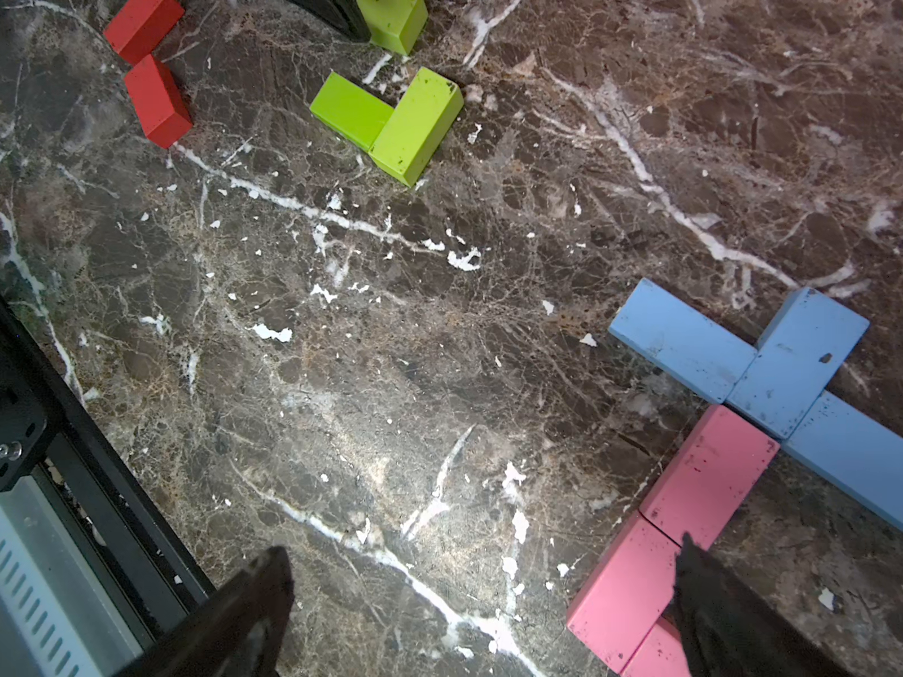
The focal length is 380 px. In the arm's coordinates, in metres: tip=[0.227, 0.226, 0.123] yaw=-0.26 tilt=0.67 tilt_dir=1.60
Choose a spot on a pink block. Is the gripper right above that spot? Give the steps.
Pink block: pixel (697, 495)
Going straight down, the gripper lands at: (528, 488)
Error right in the image ≈ 0.078 m
Error up in the image ≈ 0.003 m
Image right, in the arm's axes = (cos(yaw), sin(yaw)) = (cos(-0.26), sin(-0.26)) = (0.966, -0.257)
Image up, in the arm's axes = (-sin(yaw), cos(yaw)) = (0.257, 0.966)
Move = error right * image right + error up * image up = 0.078 * (0.966, -0.257) + 0.003 * (0.257, 0.966) = (0.076, -0.017) m
Goal = tip + move = (0.227, 0.226) + (0.076, -0.017) = (0.303, 0.209) m
Length of the move = sqrt(0.076^2 + (-0.017)^2) = 0.078 m
Lined up (within 0.02 m)? 0.078 >= 0.02, so no
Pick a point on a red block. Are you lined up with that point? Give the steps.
Red block: pixel (152, 88)
Going straight down, the gripper lands at: (528, 488)
Error right in the image ≈ -0.276 m
Error up in the image ≈ 0.262 m
Image right, in the arm's axes = (cos(yaw), sin(yaw)) = (cos(-0.26), sin(-0.26)) = (0.966, -0.257)
Image up, in the arm's axes = (-sin(yaw), cos(yaw)) = (0.257, 0.966)
Move = error right * image right + error up * image up = -0.276 * (0.966, -0.257) + 0.262 * (0.257, 0.966) = (-0.199, 0.324) m
Goal = tip + move = (0.227, 0.226) + (-0.199, 0.324) = (0.028, 0.550) m
Length of the move = sqrt((-0.199)^2 + 0.324^2) = 0.380 m
Lined up (within 0.02 m)? 0.380 >= 0.02, so no
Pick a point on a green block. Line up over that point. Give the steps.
Green block: pixel (351, 111)
Going straight down, the gripper lands at: (528, 488)
Error right in the image ≈ -0.107 m
Error up in the image ≈ 0.214 m
Image right, in the arm's axes = (cos(yaw), sin(yaw)) = (cos(-0.26), sin(-0.26)) = (0.966, -0.257)
Image up, in the arm's axes = (-sin(yaw), cos(yaw)) = (0.257, 0.966)
Move = error right * image right + error up * image up = -0.107 * (0.966, -0.257) + 0.214 * (0.257, 0.966) = (-0.048, 0.234) m
Goal = tip + move = (0.227, 0.226) + (-0.048, 0.234) = (0.179, 0.460) m
Length of the move = sqrt((-0.048)^2 + 0.234^2) = 0.239 m
Lined up to begin with (within 0.02 m)? 0.239 >= 0.02, so no
